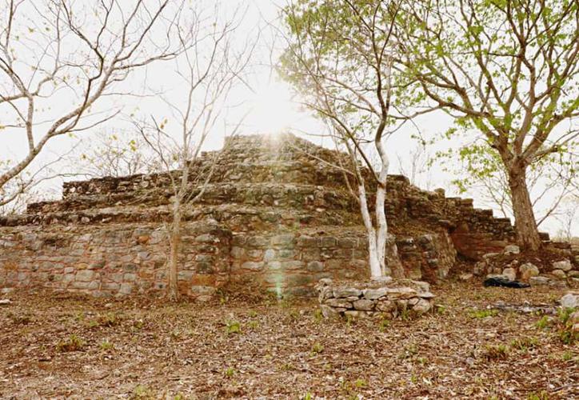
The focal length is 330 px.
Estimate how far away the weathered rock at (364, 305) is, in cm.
571.1
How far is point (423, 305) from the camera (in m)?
5.688
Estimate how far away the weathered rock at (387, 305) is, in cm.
561.3
